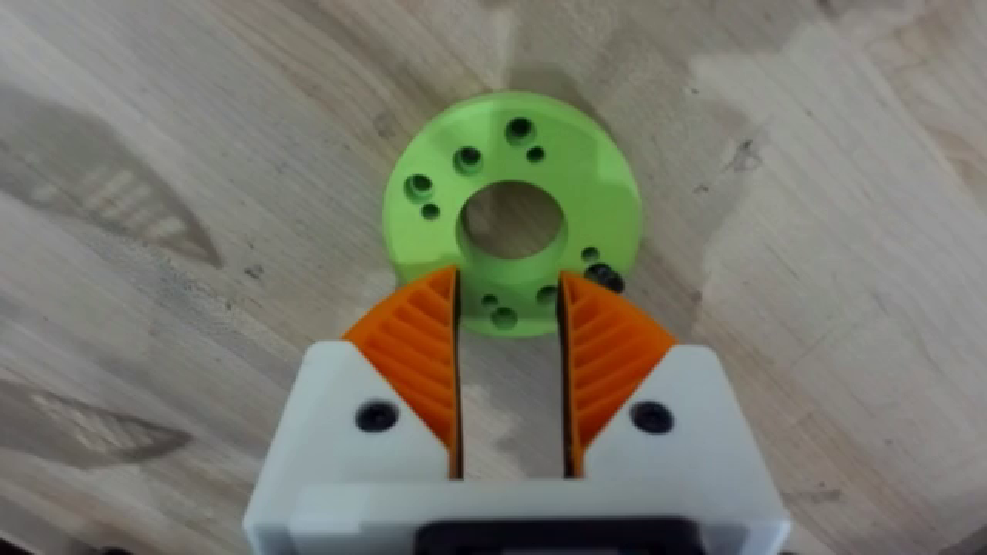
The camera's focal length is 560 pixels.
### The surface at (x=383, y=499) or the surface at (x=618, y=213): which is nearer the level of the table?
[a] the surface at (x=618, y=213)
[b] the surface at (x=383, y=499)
[a] the surface at (x=618, y=213)

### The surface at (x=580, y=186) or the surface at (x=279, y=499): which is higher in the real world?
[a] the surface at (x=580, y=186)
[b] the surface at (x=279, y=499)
[b] the surface at (x=279, y=499)

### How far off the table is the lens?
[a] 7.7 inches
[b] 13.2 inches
[a] 7.7 inches

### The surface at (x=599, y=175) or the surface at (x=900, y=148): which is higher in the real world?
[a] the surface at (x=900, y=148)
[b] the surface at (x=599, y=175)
[b] the surface at (x=599, y=175)

